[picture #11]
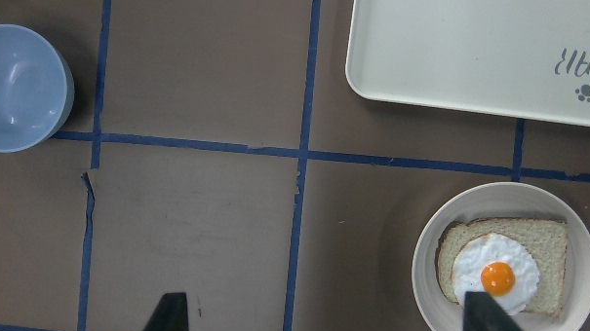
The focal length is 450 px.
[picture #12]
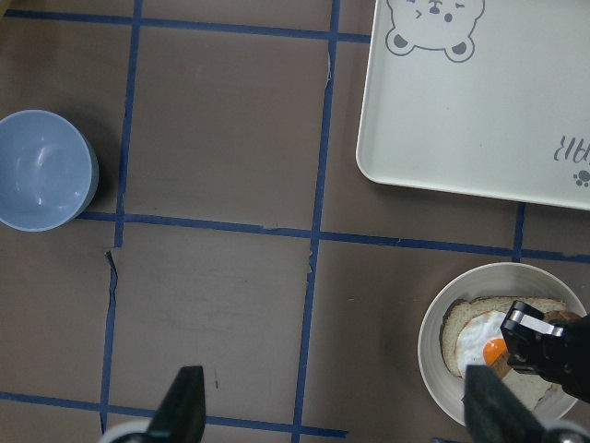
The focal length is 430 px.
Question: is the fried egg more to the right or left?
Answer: right

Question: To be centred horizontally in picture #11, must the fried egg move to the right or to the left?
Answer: left

